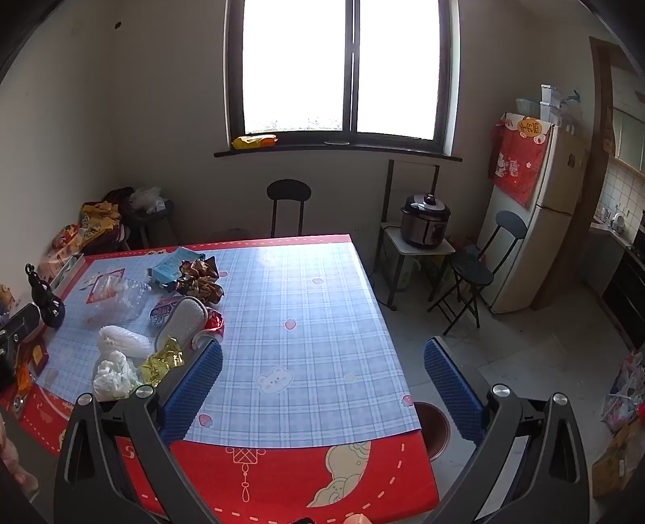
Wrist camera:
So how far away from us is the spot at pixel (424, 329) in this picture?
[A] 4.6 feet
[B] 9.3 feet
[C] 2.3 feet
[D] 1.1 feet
A
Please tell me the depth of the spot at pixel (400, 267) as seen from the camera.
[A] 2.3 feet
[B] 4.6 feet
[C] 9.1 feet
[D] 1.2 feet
B
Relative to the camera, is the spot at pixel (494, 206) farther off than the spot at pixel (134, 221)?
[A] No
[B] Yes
B
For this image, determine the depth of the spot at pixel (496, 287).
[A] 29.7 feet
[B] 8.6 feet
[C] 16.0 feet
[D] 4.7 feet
D
